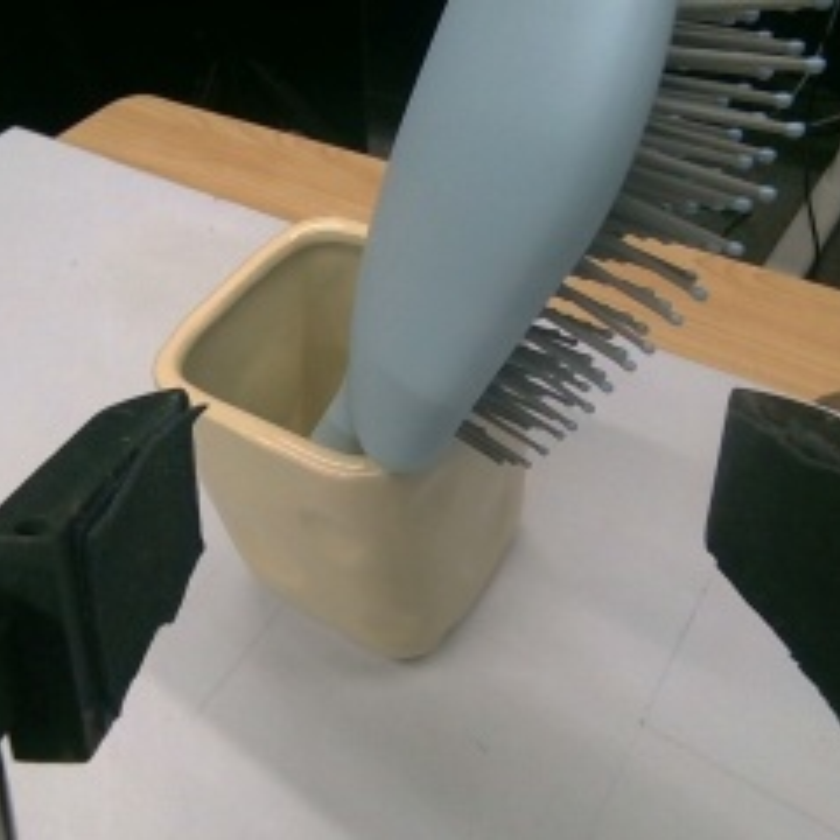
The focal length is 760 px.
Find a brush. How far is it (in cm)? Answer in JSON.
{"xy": [512, 211], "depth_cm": 9.5}
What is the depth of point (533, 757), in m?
0.23
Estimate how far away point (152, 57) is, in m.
1.40
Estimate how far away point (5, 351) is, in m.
0.37
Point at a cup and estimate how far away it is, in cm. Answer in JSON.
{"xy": [355, 509], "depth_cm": 17.6}
